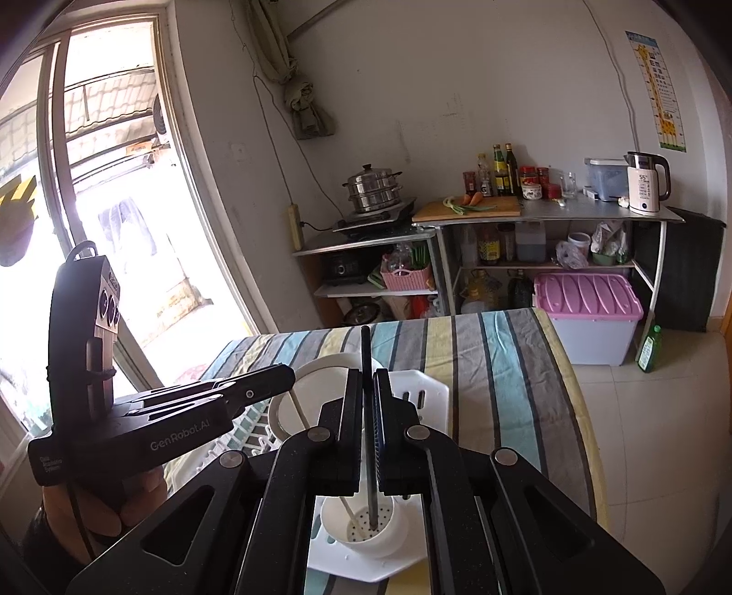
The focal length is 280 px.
**Question:** Which is more close to camera, point (560, 389) or point (523, 250)?
**Answer:** Point (560, 389)

**Question:** Give me the range from the camera to point (486, 444).
**Answer:** 10.8 inches

**Question:** in the picture how much farther away point (314, 178) is than point (390, 462)
**Answer:** 56.1 inches

